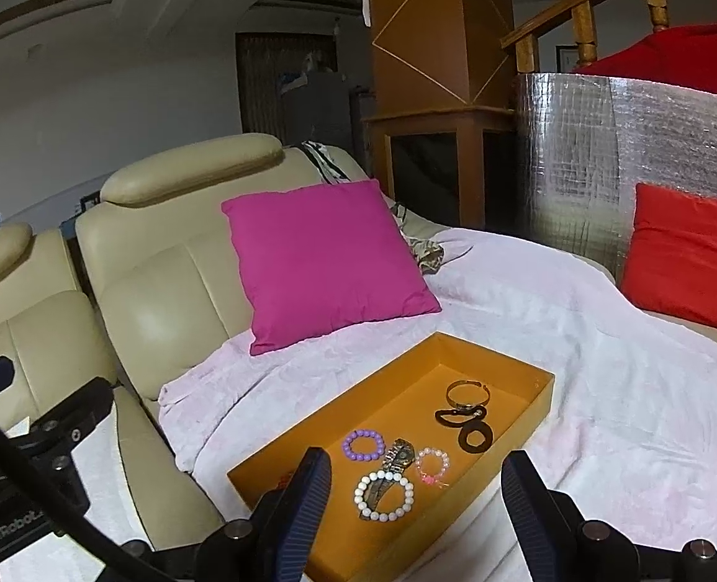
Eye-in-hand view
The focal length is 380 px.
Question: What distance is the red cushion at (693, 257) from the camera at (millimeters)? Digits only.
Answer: 685

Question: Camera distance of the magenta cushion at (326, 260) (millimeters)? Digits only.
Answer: 766

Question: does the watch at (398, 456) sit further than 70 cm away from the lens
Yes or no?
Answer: No.

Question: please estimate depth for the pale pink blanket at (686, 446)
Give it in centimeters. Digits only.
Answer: 31.5

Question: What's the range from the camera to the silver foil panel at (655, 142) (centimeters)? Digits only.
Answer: 78.4

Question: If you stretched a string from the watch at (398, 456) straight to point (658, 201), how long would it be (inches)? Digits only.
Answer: 38.8

